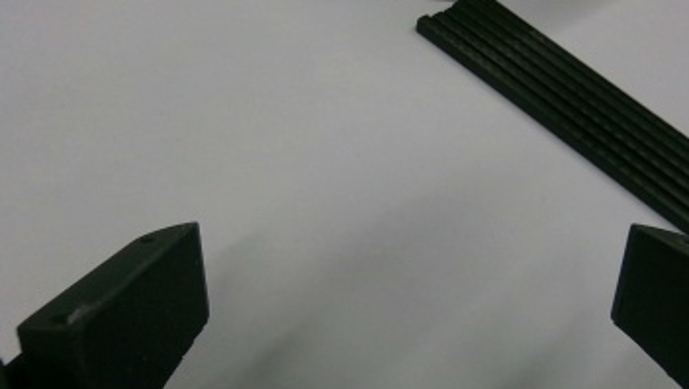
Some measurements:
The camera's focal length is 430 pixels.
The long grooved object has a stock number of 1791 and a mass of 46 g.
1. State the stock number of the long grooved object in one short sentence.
The stock number of the long grooved object is 1791.
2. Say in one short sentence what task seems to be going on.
An open gripper seems to be positioned over a surface, perhaps to pick up the long ribbed object nearby.
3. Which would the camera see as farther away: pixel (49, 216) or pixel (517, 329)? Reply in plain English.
In this photo, of pixel (49, 216) and pixel (517, 329), the more distant one is pixel (49, 216).
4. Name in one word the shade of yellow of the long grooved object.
Black
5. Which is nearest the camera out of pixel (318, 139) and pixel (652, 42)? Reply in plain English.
Pixel (318, 139) and pixel (652, 42) differ in depth, and the closer of them is pixel (318, 139).
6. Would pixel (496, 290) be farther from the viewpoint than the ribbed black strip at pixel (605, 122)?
No.
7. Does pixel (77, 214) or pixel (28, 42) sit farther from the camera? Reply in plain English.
Ranking pixel (77, 214) and pixel (28, 42) by depth, the farther comes out as pixel (28, 42).
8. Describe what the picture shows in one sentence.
Two dark gripper fingers are spread apart at the lower left and right above a plain pale surface, with a long, dark, ribbed strip lying diagonally at the upper right.
